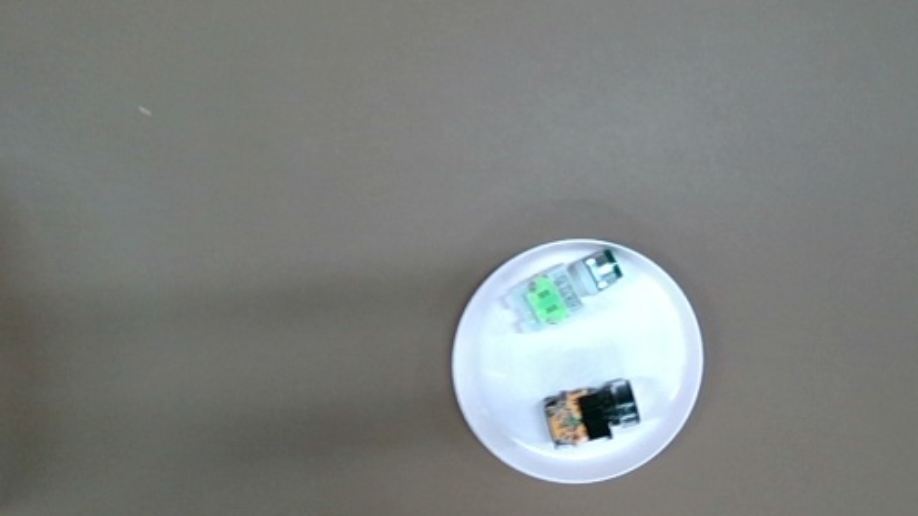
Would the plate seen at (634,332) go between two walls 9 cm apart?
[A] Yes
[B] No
[B]
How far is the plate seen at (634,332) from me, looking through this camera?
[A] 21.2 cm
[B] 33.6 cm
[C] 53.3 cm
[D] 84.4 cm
[C]
